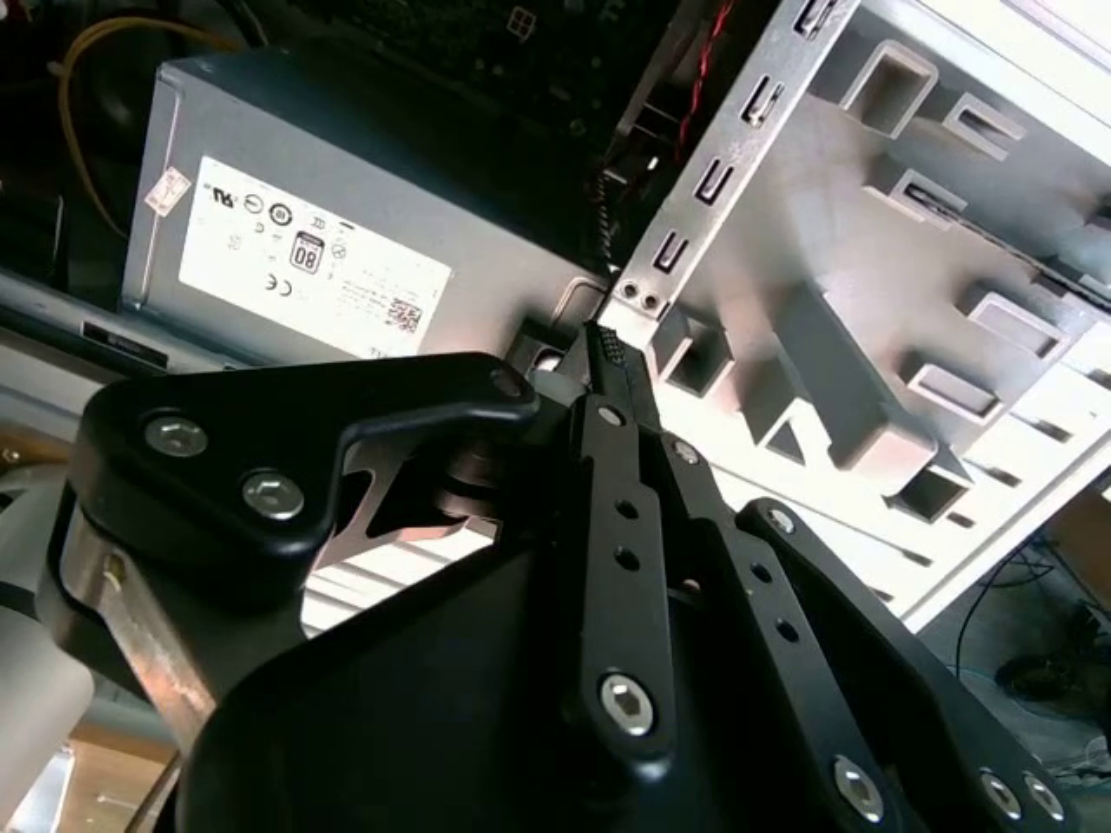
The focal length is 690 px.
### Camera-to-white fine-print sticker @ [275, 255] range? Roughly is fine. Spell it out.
twenty-one centimetres

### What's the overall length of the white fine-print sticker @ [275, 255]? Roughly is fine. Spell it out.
eight centimetres

